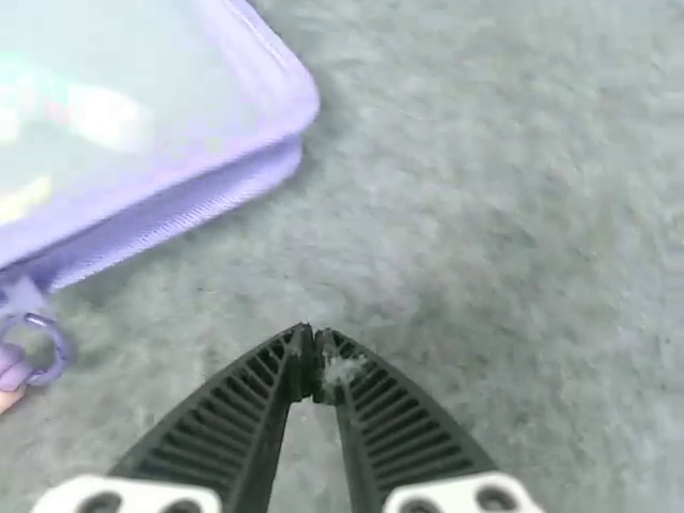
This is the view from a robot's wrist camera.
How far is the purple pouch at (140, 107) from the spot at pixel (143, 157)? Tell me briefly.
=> roughly 23 millimetres
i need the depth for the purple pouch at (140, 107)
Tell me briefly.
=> 196 millimetres or so.
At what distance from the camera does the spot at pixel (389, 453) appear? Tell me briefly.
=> Approximately 86 millimetres.
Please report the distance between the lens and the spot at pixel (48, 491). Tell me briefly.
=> I'd estimate 150 millimetres.
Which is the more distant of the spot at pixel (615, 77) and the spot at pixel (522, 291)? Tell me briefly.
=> The spot at pixel (615, 77) is more distant.
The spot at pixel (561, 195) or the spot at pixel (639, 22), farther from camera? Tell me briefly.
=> The spot at pixel (639, 22) sits farther back.
